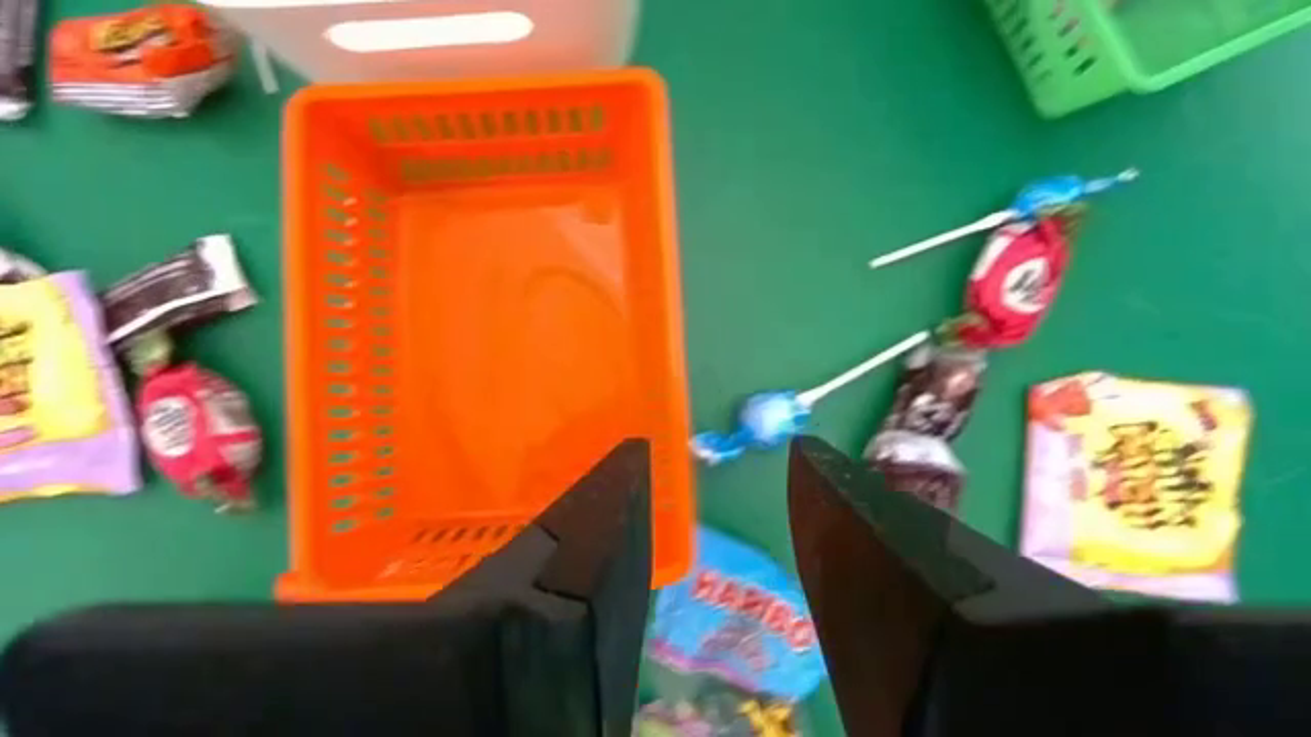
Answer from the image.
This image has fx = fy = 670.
Determine whether the yellow packet is wider than 6cm. Return a boolean.
True

What depth would a depth sensor at the camera report for the yellow packet?
Approximately 24.4cm

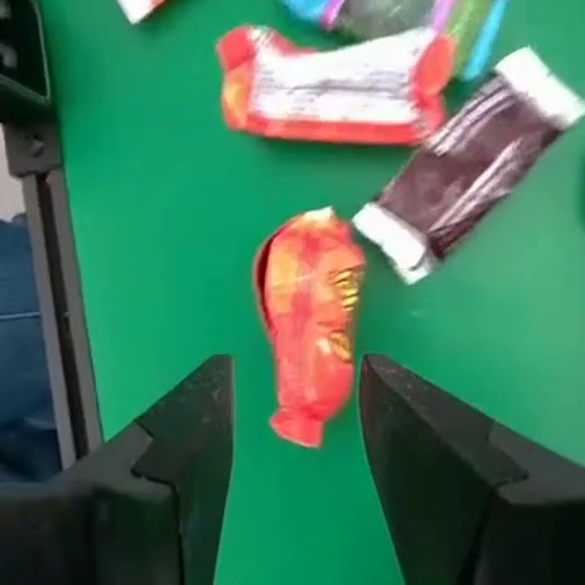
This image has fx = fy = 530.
Determine whether the orange packet is wider than 4cm. Return a boolean.
False

What depth would a depth sensor at the camera report for the orange packet?
Approximately 16.8cm

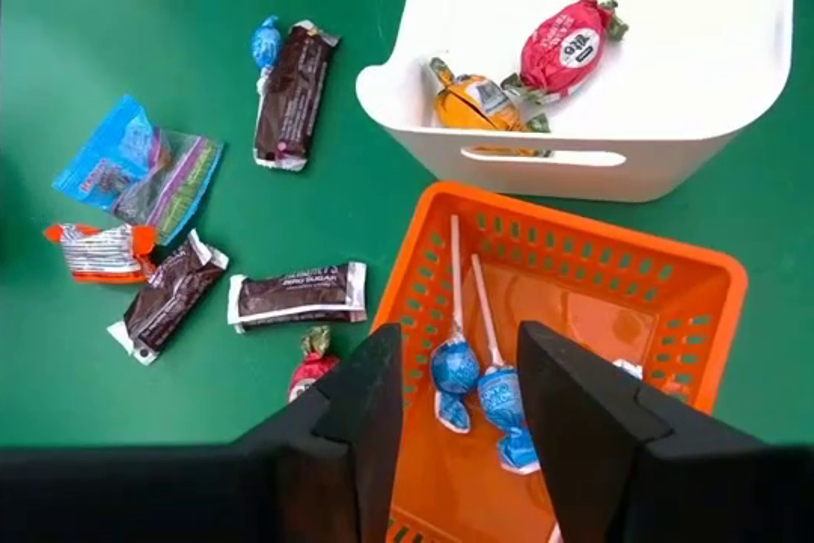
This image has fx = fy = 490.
Determine whether the orange-ended wrapper is wider than 6cm. Return a boolean.
False

What depth would a depth sensor at the camera report for the blue packet?
Approximately 29.7cm

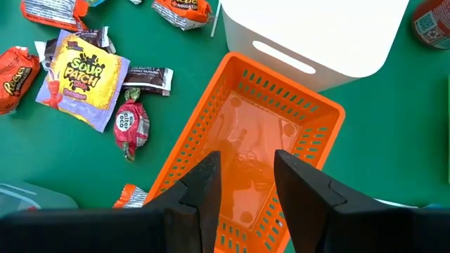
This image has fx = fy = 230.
What depth would a depth sensor at the camera report for the orange basket?
Approximately 20.6cm

